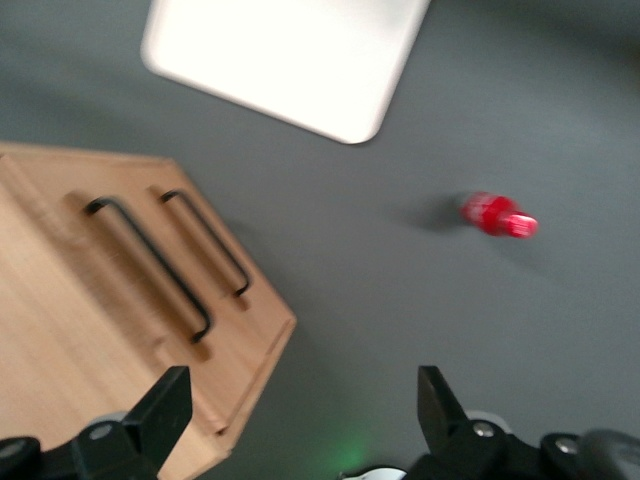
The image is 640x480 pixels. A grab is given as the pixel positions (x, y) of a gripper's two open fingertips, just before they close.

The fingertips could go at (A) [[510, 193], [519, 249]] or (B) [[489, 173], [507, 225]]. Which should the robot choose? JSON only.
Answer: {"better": "A", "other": "finger_hits_object"}

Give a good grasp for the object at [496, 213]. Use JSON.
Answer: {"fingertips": [[482, 236], [541, 207]]}

